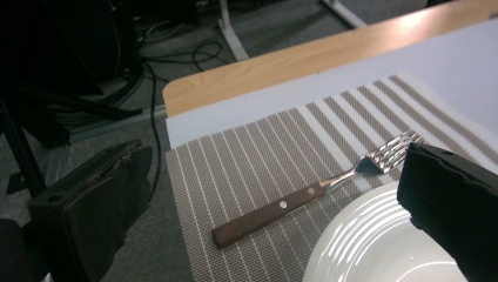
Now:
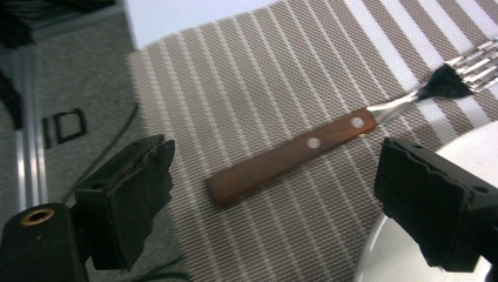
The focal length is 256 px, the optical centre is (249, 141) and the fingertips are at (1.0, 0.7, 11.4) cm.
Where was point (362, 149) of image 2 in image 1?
[317, 210]
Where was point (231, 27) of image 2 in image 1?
[232, 135]
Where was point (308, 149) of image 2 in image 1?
[280, 209]
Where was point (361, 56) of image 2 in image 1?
[315, 151]
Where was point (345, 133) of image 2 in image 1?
[304, 197]
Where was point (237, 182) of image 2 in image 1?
[233, 231]
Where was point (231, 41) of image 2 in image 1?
[232, 143]
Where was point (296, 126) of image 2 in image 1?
[273, 195]
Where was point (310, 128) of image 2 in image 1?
[282, 196]
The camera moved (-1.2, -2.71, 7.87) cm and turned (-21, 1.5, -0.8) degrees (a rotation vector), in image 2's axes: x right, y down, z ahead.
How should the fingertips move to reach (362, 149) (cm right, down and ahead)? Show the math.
Match in image 1: (317, 210)
Lens distortion: small
With the camera's turn undone = (317, 210) rotated by (21, -1.5, 0.8) degrees = (308, 115)
Parallax in x = 308 - 362 = -54 px
Pixels from centre = 308 - 249 = 59 px
Depth = (focal length · move right - pixels from centre · move ahead) / parallax = (256 · (-1.2) - 59 · 7.87) / (-54) = (-307.2 - 464.33) / (-54) = -771.53 / (-54) = 14.3 cm
Right of the camera = (x - centre x) · depth / focal length = (362 - 249) · 14.3 / 256 = 6.3 cm
Down from the camera = (y - centre y) · depth / focal length = (149 - 141) · 14.3 / 256 = 0.4 cm
From the fingertips = (right, down, depth) - fingertips = (6.3, 0.4, 14.3) - (1.0, 0.7, 11.4) = (5.3, -0.3, 2.9) cm
Between the fingers? no
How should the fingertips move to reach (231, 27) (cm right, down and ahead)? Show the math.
Match in image 1: (232, 135)
Lens distortion: small
With the camera's turn undone = (232, 135) rotated by (21, -1.5, 0.8) degrees = (224, 35)
Parallax in y = 35 - 27 = 8 px, too small to triangulate
Estimated depth ≈ 17.2 cm
Right of the camera = (x - centre x) · depth / focal length = (231 - 249) · 17.2 / 256 = -1.2 cm
Down from the camera = (y - centre y) · depth / focal length = (27 - 141) · 17.2 / 256 = -7.7 cm
From the fingertips = (right, down, depth) - fingertips = (-1.2, -7.7, 17.2) - (1.0, 0.7, 11.4) = (-2.2, -8.4, 5.8) cm
Between the fingers? no
